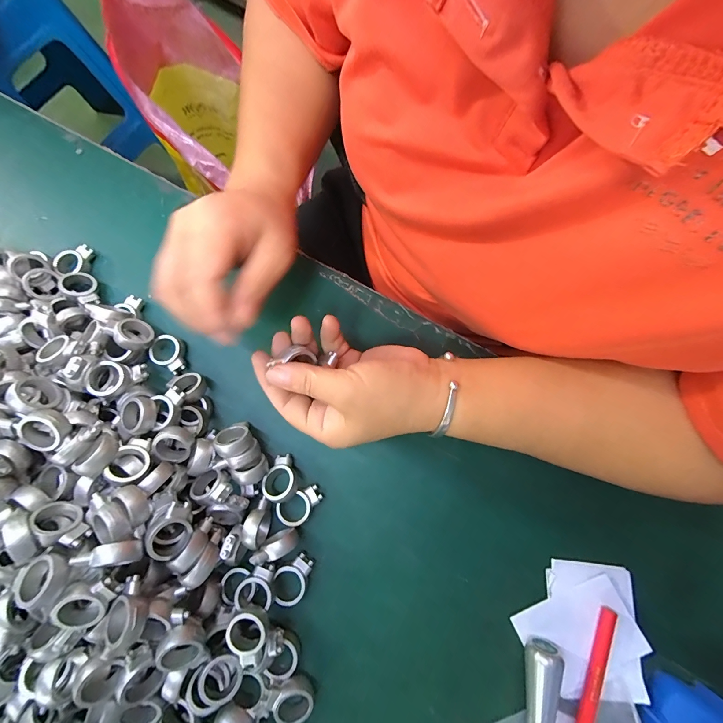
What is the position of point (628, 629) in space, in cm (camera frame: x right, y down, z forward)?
(18.1, 18.1, 22.2)

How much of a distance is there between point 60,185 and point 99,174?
0.038 metres

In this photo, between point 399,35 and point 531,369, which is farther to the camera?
point 531,369

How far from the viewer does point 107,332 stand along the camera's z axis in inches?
9.80

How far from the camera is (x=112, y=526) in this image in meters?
0.197

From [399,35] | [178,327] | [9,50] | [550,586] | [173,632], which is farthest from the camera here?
[9,50]

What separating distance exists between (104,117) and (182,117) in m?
0.879

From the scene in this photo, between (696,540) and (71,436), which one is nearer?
(71,436)

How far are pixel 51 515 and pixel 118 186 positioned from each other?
0.952 feet

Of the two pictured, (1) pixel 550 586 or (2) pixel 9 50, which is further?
(2) pixel 9 50

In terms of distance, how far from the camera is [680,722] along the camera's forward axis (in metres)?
0.199

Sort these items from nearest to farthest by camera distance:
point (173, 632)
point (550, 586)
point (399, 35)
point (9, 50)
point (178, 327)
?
1. point (399, 35)
2. point (173, 632)
3. point (550, 586)
4. point (178, 327)
5. point (9, 50)

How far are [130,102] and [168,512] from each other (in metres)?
1.226

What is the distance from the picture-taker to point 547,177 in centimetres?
14.9

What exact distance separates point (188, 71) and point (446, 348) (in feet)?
2.308

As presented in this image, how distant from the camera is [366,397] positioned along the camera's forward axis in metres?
0.188

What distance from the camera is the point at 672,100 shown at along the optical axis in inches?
3.99

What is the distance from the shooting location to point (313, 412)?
21.4cm

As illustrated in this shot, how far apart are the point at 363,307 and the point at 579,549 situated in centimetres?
24.7

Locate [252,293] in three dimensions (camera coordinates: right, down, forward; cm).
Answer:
(-6.8, -4.3, 20.4)

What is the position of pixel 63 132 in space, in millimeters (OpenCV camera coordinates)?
(-295, -227, 325)

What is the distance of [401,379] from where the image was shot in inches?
7.59

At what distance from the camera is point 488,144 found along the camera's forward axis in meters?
0.173
